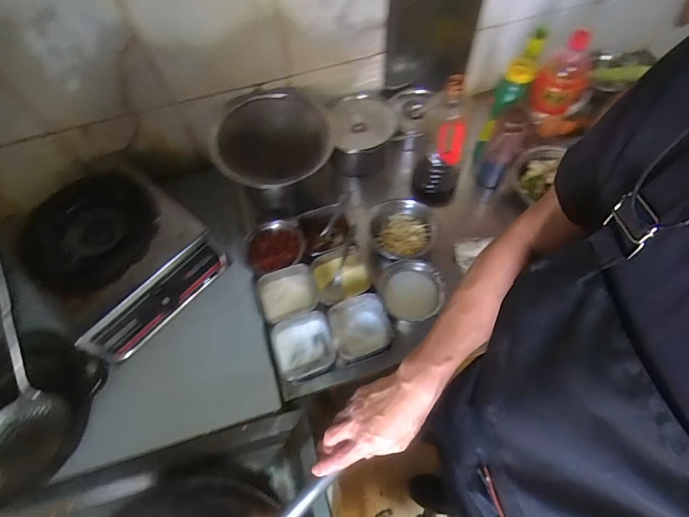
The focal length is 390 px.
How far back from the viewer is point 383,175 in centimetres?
99.0

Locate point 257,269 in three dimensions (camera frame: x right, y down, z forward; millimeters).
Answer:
(-181, 24, 824)

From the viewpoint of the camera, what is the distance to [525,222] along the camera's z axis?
455mm

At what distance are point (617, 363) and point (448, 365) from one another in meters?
0.236

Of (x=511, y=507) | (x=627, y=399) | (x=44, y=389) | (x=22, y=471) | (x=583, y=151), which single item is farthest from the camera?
(x=44, y=389)

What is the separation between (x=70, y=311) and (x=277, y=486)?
494mm

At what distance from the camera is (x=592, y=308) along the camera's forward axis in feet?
0.902

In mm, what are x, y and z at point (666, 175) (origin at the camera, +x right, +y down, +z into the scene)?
(201, -52, 247)

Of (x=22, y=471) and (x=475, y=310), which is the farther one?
(x=22, y=471)

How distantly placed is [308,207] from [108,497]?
66.5 centimetres

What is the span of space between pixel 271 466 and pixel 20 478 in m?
0.394

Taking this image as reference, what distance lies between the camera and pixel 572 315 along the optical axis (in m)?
0.291

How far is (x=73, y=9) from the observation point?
23.90 inches

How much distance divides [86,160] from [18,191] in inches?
6.89

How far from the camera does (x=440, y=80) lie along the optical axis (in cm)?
106.5

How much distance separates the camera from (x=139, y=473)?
0.667m

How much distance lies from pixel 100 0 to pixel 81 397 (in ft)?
2.178

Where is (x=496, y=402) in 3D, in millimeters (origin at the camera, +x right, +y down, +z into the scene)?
(160, 152, 416)

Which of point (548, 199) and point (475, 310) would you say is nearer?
point (548, 199)

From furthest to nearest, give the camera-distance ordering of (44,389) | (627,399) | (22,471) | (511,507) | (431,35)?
(431,35) > (44,389) > (22,471) > (511,507) > (627,399)

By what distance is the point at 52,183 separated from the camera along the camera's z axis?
0.885m

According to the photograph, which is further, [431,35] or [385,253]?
[431,35]

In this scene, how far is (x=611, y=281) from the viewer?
0.875ft
